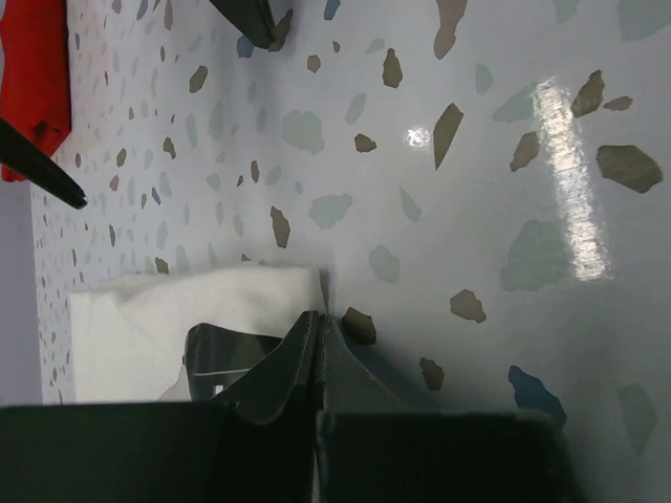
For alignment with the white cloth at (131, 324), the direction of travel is left.
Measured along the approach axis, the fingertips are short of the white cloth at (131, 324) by 3.6cm.
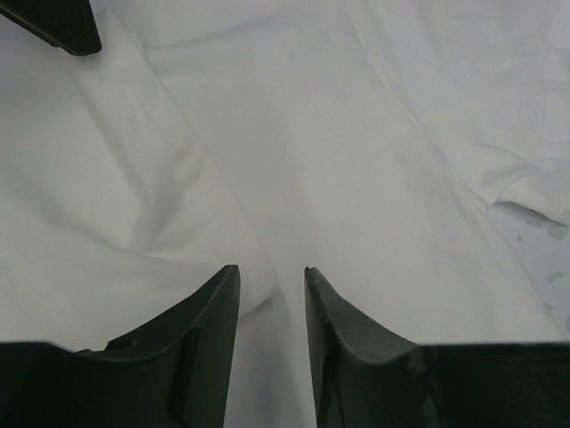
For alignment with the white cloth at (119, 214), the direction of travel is left.
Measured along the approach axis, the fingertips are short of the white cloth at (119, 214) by 4.1cm.
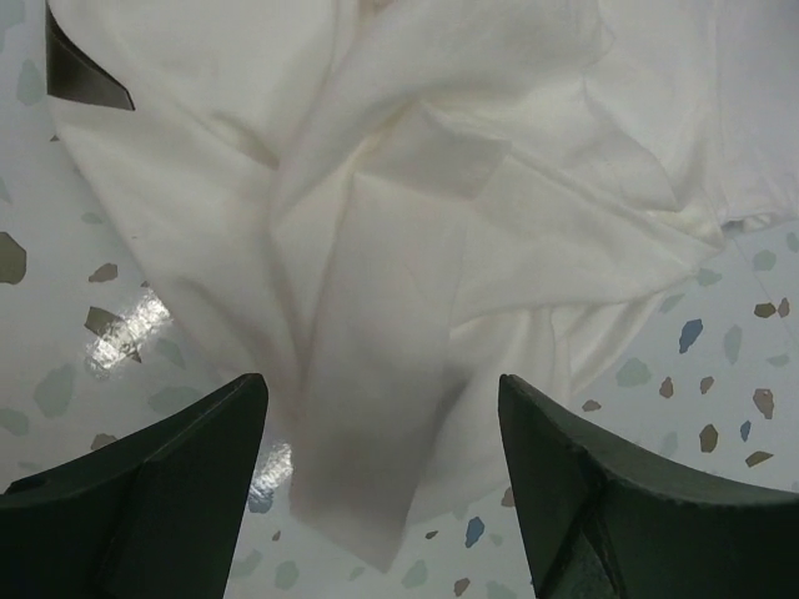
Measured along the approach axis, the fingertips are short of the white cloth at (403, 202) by 5.7cm.
